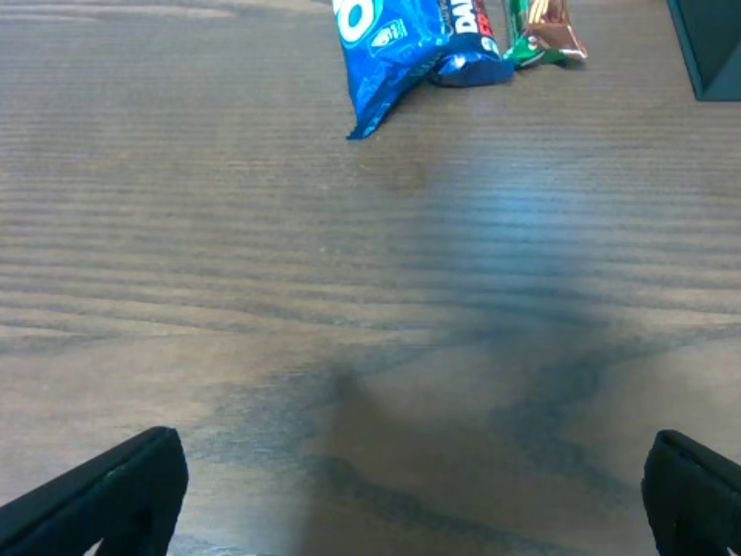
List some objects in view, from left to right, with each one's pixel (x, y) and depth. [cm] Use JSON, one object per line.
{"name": "blue snack package", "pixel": [389, 47], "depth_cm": 19.6}
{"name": "dark blue snack package", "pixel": [473, 57], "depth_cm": 22.2}
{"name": "green brown candy wrapper", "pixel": [541, 31], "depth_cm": 22.7}

